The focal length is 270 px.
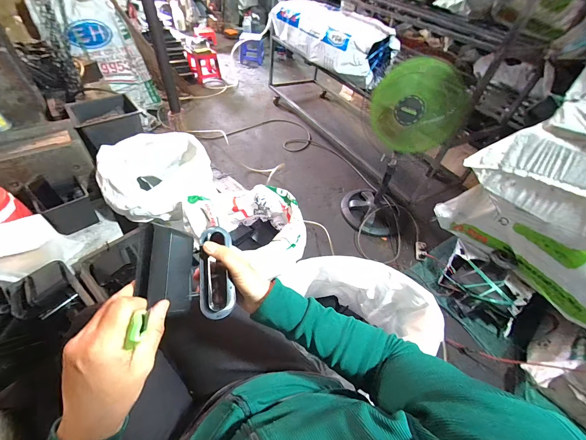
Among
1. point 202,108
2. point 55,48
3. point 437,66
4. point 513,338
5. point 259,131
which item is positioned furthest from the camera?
point 202,108

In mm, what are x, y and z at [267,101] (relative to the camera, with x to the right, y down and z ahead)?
(-222, -1042, 2344)

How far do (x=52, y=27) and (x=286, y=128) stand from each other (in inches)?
54.01

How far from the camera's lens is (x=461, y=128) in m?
1.191

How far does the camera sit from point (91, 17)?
4.509 ft

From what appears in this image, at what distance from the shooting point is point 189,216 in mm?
847

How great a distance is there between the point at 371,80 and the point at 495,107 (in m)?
0.954

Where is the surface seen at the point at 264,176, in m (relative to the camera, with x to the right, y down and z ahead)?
(-0.187, -0.287, 1.743)

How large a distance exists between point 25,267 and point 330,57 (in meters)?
1.726

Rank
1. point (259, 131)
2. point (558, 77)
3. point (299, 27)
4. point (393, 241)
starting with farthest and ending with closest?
point (259, 131) → point (299, 27) → point (393, 241) → point (558, 77)

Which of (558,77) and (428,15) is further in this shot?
(428,15)

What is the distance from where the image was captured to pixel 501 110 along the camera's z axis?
1.739m

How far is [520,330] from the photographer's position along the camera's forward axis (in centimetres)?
115.7

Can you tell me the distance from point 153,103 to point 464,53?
2.470 metres

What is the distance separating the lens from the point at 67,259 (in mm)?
798

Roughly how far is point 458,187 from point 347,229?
83.8 cm

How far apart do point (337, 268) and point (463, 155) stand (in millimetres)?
1526

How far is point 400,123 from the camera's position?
1090 millimetres

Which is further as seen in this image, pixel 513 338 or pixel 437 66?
pixel 513 338

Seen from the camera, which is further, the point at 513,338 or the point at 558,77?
the point at 513,338

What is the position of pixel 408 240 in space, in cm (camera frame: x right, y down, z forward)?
(67.8, 12.0, 155.5)

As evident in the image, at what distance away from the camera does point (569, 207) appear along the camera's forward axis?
2.426 feet

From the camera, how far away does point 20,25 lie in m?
1.374
